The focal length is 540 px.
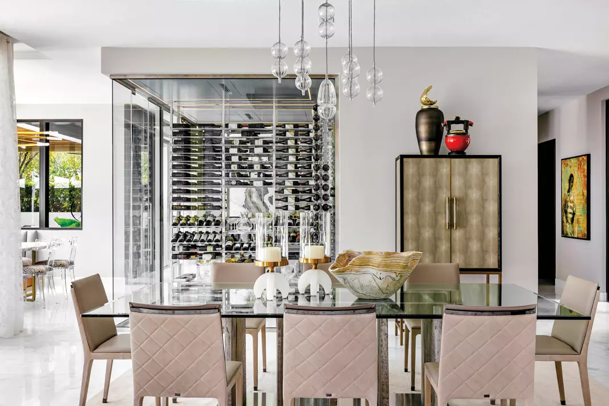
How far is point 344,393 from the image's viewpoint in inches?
92.7

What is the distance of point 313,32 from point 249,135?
134 cm

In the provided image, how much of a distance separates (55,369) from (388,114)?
12.0 ft

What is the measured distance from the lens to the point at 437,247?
195 inches

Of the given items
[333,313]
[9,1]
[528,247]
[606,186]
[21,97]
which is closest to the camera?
[333,313]

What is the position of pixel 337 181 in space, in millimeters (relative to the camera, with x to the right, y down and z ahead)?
(338, -212, 5501)

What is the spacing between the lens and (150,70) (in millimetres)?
5446

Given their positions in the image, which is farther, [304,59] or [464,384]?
[304,59]

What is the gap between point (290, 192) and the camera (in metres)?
5.61

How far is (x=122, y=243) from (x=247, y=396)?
9.06 ft

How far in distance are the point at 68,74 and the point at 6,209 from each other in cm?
216

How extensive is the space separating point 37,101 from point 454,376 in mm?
8114

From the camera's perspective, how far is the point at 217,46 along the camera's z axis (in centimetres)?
532

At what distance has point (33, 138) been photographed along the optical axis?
8977 millimetres

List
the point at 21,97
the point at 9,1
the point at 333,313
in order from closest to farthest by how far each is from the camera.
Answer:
the point at 333,313 → the point at 9,1 → the point at 21,97

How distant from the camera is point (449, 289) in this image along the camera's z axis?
3.26 m

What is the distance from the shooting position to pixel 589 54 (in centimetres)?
530

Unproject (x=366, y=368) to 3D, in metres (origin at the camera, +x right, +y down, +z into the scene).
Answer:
(0.27, 0.73, 2.34)

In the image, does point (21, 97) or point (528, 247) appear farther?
point (21, 97)

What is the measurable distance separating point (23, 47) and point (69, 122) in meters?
3.46

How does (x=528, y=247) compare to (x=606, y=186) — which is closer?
(x=528, y=247)

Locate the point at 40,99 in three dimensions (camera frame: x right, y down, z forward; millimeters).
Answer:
(-3954, -1545, 8307)

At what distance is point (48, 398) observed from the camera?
3497 mm
